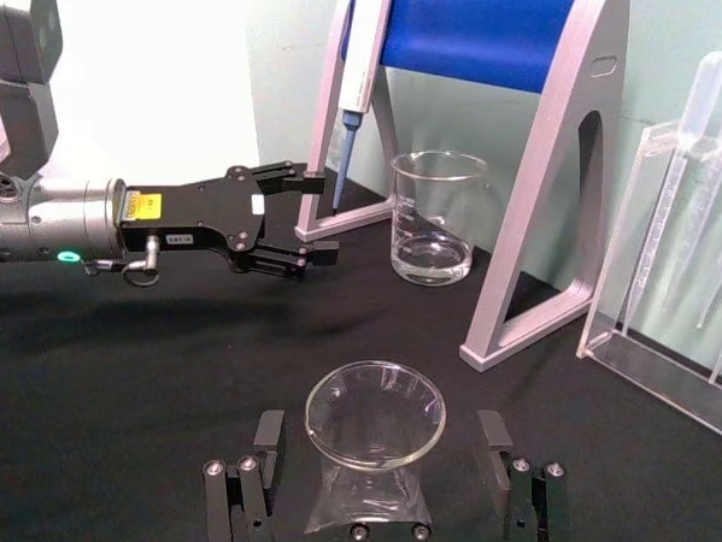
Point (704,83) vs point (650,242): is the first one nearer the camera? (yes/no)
Yes.
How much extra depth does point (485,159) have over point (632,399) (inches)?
6.8 inches.
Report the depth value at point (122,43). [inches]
33.8 inches.
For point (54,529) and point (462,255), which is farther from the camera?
Point (462,255).
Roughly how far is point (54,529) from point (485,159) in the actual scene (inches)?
19.1 inches.
